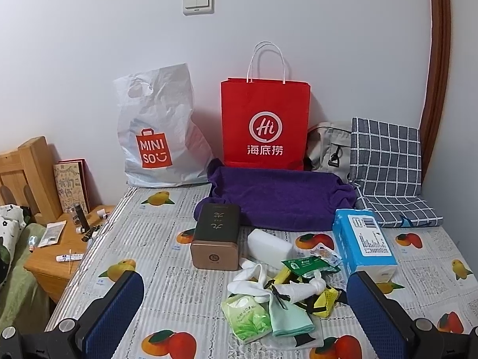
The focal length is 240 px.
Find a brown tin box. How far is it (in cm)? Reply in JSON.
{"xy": [216, 242], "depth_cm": 39.8}
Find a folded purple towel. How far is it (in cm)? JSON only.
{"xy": [277, 195], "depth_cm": 62.4}
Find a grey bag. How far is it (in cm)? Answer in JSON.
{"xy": [325, 148], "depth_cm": 66.1}
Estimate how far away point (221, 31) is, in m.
0.567
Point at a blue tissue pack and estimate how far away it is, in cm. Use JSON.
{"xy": [363, 247], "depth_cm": 39.7}
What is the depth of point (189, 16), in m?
0.536
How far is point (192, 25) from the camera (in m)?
0.552
